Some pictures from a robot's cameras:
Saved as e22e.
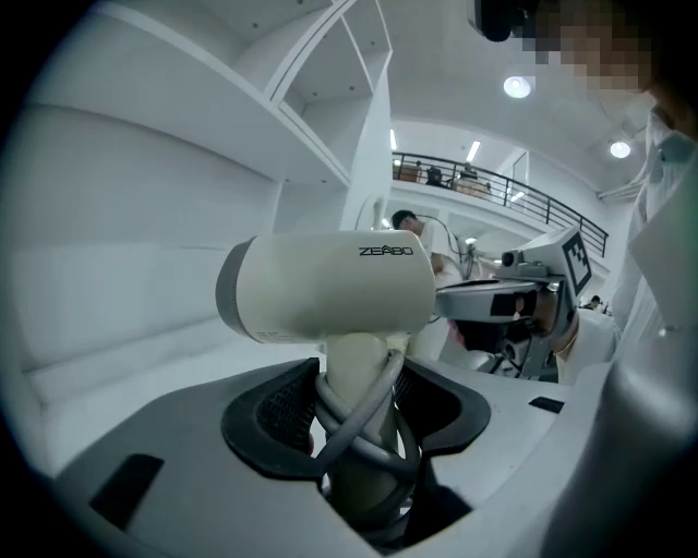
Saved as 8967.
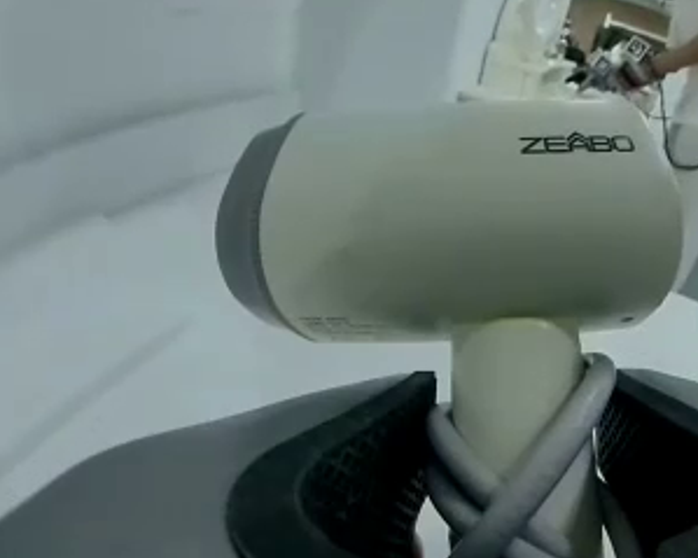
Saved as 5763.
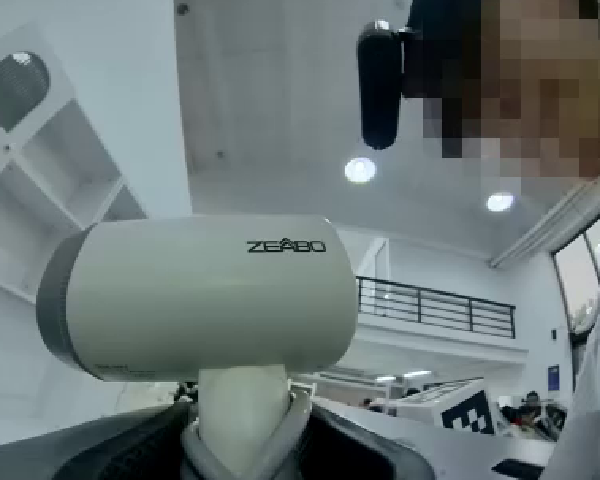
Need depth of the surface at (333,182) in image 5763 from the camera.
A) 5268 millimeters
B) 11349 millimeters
A) 5268 millimeters
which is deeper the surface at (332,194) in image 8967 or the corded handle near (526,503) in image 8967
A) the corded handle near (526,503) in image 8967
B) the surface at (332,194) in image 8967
B) the surface at (332,194) in image 8967
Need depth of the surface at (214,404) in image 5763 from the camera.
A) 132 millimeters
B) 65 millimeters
B) 65 millimeters
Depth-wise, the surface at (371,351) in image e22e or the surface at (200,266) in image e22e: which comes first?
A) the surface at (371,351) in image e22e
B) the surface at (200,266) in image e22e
A) the surface at (371,351) in image e22e
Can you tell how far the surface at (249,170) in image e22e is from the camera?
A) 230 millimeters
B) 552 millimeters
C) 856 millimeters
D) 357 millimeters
D) 357 millimeters
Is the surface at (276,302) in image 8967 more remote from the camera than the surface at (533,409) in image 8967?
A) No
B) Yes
B) Yes
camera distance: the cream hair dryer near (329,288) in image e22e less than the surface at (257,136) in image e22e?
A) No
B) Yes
B) Yes
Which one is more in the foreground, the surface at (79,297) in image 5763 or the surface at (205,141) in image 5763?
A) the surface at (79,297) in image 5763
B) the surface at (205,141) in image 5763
A) the surface at (79,297) in image 5763
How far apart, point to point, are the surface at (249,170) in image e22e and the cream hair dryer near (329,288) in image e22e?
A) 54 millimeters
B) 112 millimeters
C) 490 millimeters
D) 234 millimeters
C) 490 millimeters
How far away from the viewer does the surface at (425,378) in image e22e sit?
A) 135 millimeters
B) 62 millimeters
B) 62 millimeters
